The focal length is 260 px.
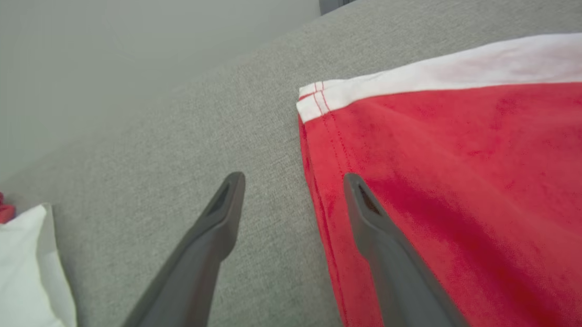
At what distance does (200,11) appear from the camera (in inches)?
16.81

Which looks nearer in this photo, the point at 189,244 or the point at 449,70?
the point at 189,244

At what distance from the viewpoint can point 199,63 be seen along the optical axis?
49.6 cm

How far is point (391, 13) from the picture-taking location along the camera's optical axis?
0.198m

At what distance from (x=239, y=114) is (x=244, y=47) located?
37.1 cm

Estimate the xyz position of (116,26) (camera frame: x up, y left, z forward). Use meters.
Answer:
(0.219, 0.278, 0.406)

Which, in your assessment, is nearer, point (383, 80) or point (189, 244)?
point (189, 244)

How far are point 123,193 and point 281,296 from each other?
5.06 inches

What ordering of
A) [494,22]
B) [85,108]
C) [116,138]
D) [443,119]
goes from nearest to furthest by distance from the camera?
[443,119]
[494,22]
[116,138]
[85,108]

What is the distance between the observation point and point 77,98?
475 millimetres

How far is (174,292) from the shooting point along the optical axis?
0.208 feet

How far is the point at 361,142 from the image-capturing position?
5.16 inches

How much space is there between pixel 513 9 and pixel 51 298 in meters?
0.329

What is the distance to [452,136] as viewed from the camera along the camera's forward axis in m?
0.123

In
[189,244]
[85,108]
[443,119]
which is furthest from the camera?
[85,108]

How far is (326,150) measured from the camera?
0.137m

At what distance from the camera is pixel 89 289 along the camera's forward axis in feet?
0.473

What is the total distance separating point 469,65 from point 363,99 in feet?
0.207

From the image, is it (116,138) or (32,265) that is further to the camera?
(116,138)

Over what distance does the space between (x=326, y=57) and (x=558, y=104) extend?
139 millimetres

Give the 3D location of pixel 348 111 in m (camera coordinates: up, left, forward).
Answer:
(0.029, -0.032, 0.142)

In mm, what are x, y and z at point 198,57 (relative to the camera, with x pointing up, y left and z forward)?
(202, 175, 488)

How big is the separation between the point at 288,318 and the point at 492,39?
20.2 centimetres
